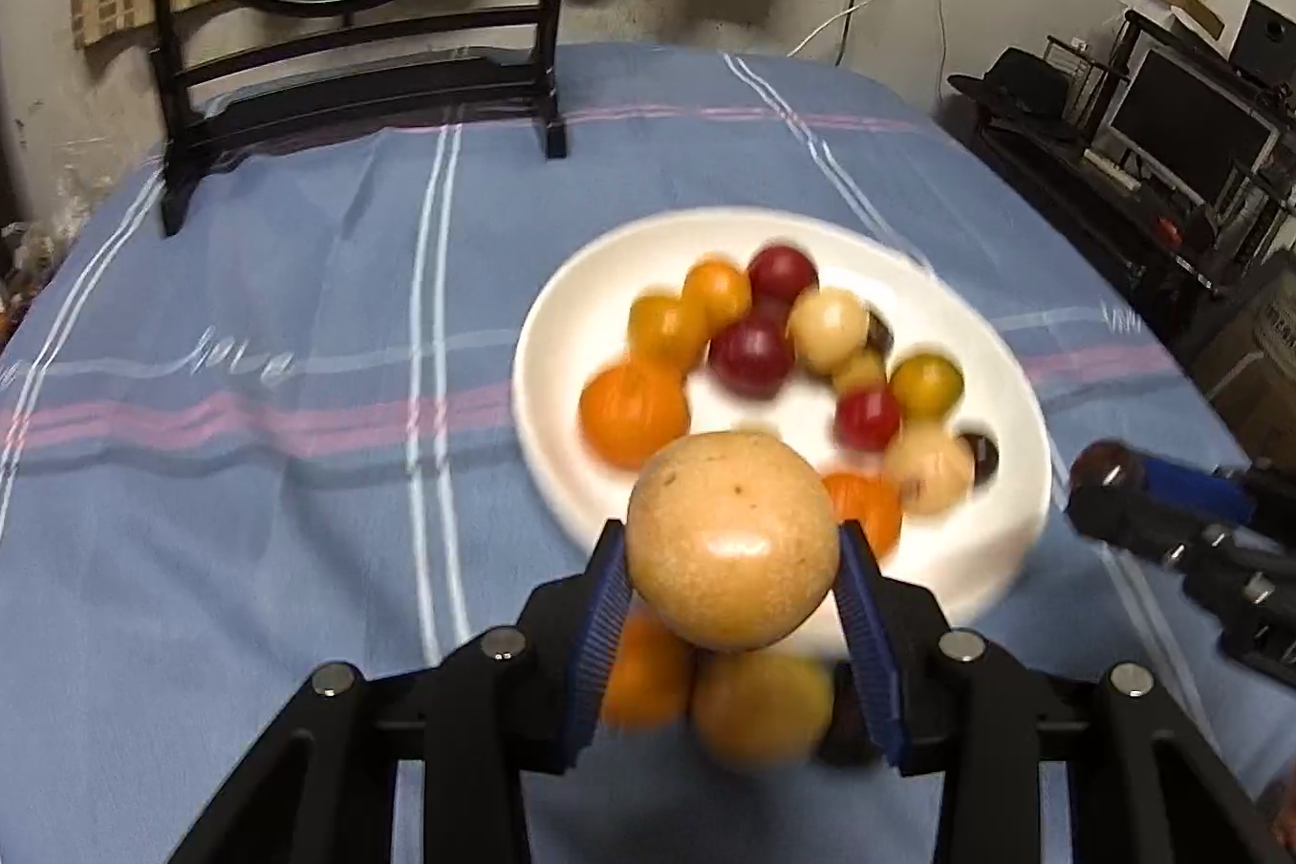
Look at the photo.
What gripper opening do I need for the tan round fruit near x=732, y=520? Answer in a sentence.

For the tan round fruit near x=732, y=520, the width is 1.6 inches.

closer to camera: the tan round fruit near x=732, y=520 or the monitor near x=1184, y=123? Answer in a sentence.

Between the tan round fruit near x=732, y=520 and the monitor near x=1184, y=123, the one that comes first in depth is the tan round fruit.

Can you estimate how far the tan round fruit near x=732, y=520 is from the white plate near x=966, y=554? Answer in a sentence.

Between the white plate near x=966, y=554 and the tan round fruit near x=732, y=520, the distance is 6.8 inches.

